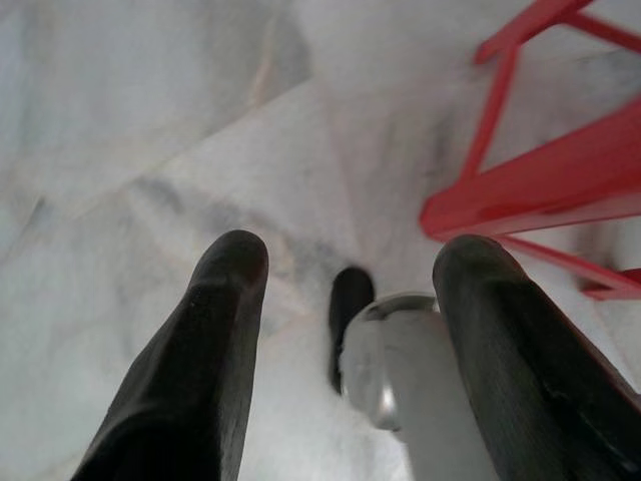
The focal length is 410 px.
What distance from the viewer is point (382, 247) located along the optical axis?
25.26 inches

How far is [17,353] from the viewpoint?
64.5 cm

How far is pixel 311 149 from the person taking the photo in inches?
25.63

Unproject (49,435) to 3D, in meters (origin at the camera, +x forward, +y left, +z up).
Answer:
(0.641, 0.433, -0.316)

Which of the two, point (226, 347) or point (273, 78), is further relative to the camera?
point (273, 78)

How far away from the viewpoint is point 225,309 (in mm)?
68

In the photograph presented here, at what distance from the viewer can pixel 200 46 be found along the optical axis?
662mm

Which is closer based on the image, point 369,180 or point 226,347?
point 226,347

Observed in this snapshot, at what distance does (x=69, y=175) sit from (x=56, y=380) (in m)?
0.33

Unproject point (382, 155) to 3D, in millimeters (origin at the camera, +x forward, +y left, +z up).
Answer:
(648, -97, 131)

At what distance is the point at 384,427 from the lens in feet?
0.89

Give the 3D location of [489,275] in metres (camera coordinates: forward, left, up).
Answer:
(0.081, -0.034, -0.007)

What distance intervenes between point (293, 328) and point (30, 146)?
0.52 meters

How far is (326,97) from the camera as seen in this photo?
2.146 feet

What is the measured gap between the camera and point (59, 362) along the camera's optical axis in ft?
2.11

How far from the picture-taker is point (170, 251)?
25.45 inches

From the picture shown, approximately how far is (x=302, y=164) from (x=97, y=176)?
334 mm

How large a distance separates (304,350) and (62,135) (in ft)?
1.73

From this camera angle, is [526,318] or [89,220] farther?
[89,220]

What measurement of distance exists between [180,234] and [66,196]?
19.9 cm

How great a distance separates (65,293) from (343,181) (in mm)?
481
